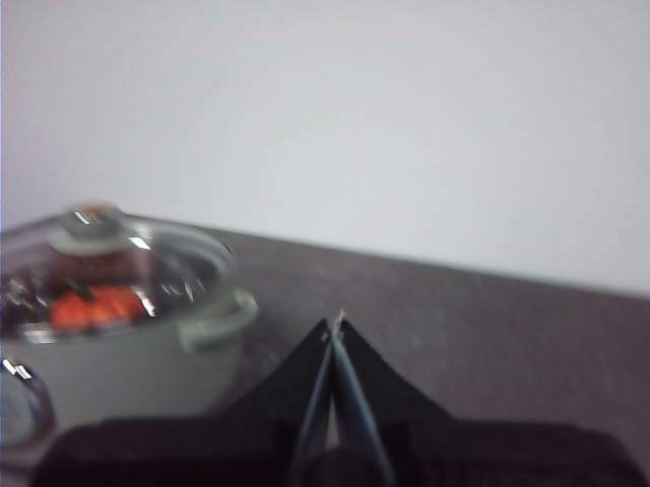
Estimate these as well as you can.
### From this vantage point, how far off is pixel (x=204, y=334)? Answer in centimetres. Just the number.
35.3

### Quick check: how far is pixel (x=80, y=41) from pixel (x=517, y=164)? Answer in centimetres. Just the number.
84.0

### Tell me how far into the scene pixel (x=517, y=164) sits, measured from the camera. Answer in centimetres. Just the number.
71.4

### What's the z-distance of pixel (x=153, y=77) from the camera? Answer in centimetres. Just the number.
87.0

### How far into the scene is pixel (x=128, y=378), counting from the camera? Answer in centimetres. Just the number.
33.7

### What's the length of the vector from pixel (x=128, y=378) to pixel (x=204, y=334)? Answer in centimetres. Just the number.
6.1

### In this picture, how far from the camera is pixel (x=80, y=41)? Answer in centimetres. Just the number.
89.1

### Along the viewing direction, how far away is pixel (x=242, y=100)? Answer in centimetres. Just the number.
83.5

